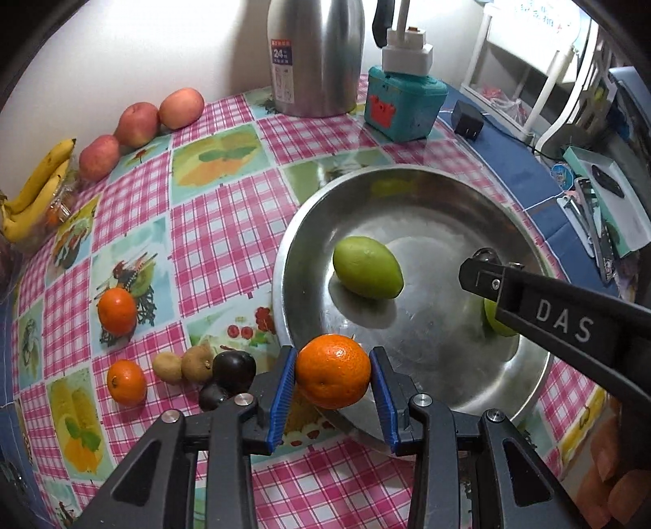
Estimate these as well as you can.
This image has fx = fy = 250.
> What's the depth of the teal box at (403, 101) in this frame in cm? A rough figure will do. Say it as you would aloud.
Twenty centimetres
> Depth estimate for the spot at pixel (164, 396), please. In cm, please. A rough figure will do. Say it as you would aloud.
Fifteen centimetres
> The spot at pixel (293, 240) and the teal box at (403, 101): distance in cm? A rough figure will do. Say it as you would aloud.
Twenty centimetres
> Given the spot at pixel (326, 368) and the oval green fruit at (367, 272), return the one farther from the camera.
The oval green fruit at (367, 272)
> In this image, is the spot at pixel (310, 123) over 10 centimetres away from the camera?
Yes
> Estimate depth: the spot at pixel (136, 182). In cm, please. A rough figure will do. Say it as you would aloud.
Twenty-three centimetres
> Which lies at a shorter distance from the camera: the spot at pixel (158, 145) or the spot at pixel (293, 240)?
The spot at pixel (293, 240)
